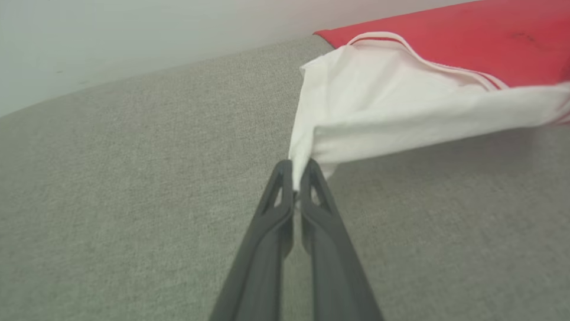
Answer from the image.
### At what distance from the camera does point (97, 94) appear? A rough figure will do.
12 in

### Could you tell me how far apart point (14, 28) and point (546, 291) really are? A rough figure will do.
25 in

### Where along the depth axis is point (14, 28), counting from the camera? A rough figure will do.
17 in

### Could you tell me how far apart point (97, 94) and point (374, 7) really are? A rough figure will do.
17 in

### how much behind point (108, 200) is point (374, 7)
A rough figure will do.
11 in

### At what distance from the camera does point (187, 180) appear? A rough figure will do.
8 in

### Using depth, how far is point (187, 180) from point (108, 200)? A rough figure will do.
2 in

